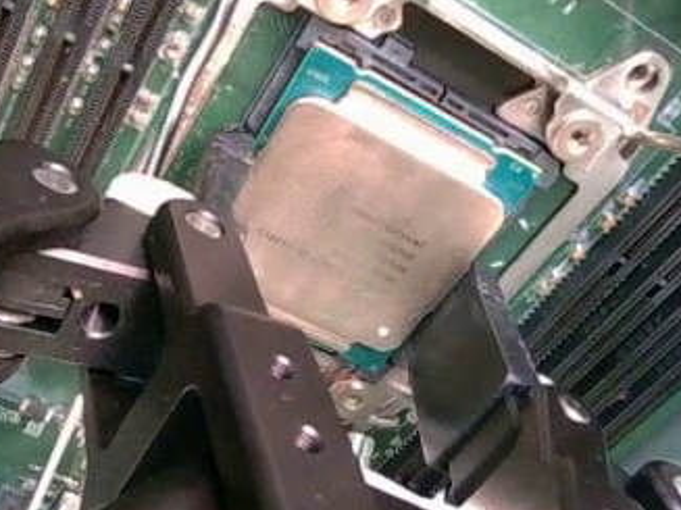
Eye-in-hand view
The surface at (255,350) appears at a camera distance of 8.5 cm.
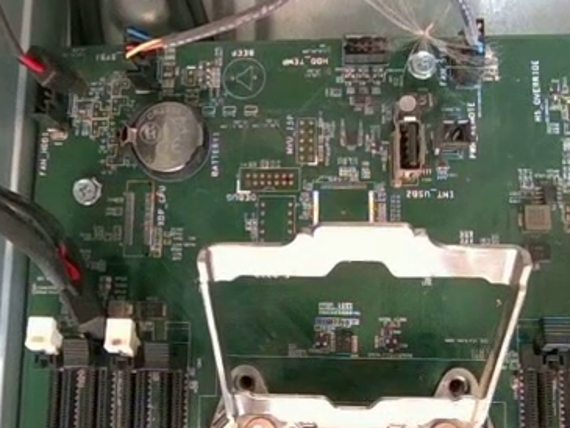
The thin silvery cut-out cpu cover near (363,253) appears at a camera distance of 11.2 cm.
